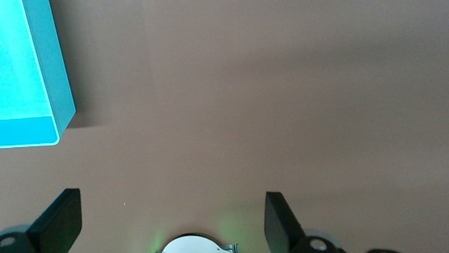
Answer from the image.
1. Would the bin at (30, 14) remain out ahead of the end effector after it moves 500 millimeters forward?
No.
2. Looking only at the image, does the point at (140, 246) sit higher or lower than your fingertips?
Lower.
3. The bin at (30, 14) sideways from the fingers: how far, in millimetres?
234 millimeters left.
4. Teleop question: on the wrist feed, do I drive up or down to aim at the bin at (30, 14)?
Up.
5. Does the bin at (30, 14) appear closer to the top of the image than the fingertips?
Yes.
